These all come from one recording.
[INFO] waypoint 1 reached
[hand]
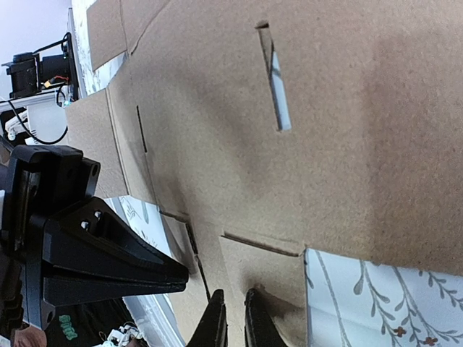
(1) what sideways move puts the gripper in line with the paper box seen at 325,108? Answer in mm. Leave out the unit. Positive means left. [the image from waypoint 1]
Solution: -22
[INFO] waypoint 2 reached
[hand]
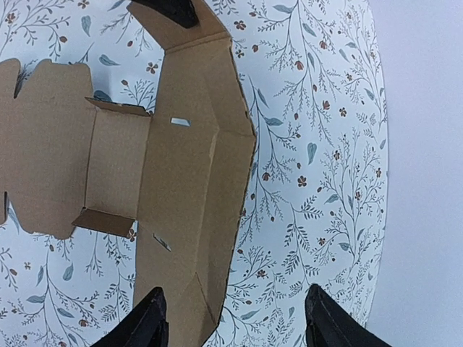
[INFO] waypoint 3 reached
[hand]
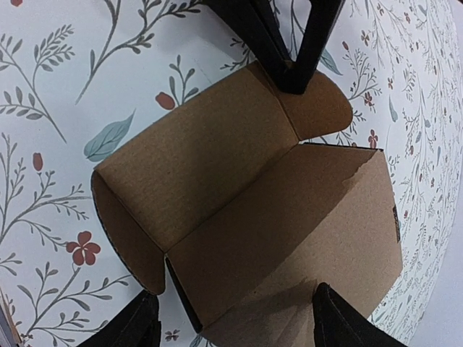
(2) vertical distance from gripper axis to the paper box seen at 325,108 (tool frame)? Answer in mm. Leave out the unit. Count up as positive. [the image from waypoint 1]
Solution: 77
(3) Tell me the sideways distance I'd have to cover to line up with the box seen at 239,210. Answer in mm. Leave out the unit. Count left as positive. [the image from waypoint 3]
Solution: -2
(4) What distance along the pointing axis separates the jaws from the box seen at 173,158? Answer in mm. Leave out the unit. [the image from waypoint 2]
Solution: 116
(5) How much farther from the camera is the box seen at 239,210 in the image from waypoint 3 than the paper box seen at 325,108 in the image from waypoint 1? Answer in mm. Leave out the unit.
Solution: 64
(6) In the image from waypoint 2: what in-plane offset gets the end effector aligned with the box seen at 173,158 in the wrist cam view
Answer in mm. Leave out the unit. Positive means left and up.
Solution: 48, 17
